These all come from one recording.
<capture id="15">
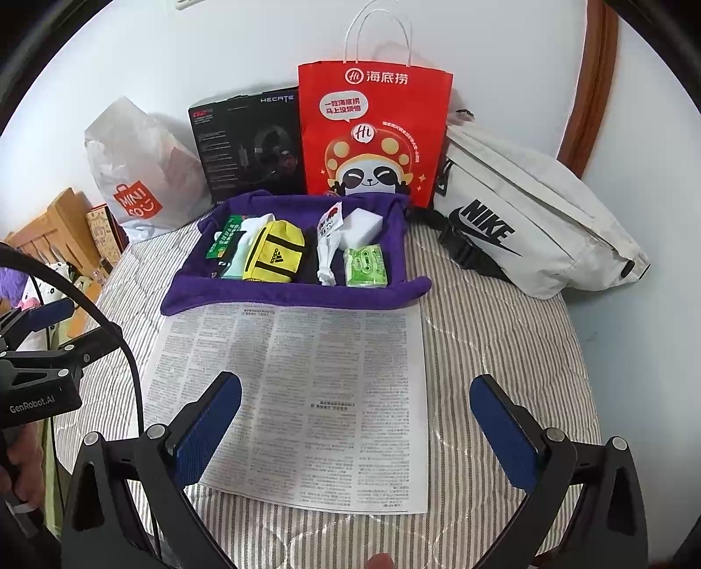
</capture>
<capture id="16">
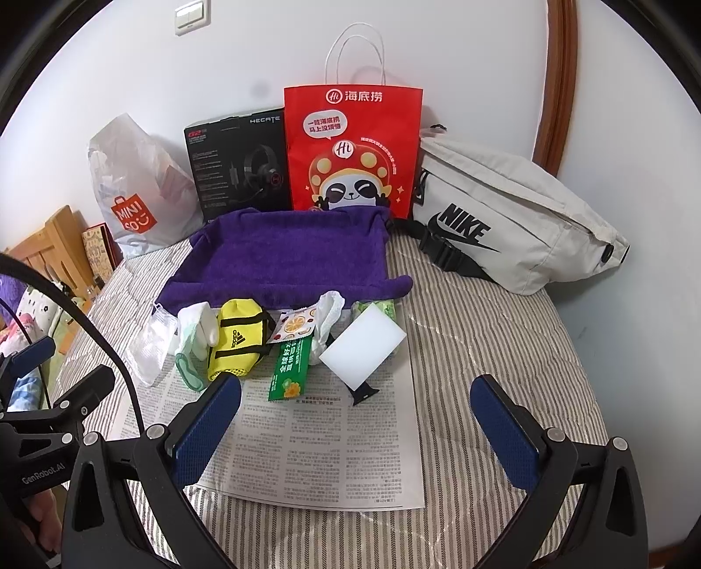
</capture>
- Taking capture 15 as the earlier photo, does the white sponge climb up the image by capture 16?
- No
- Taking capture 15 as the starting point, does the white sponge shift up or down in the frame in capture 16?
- Down
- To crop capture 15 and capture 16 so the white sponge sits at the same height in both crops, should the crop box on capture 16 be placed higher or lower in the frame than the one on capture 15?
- Lower
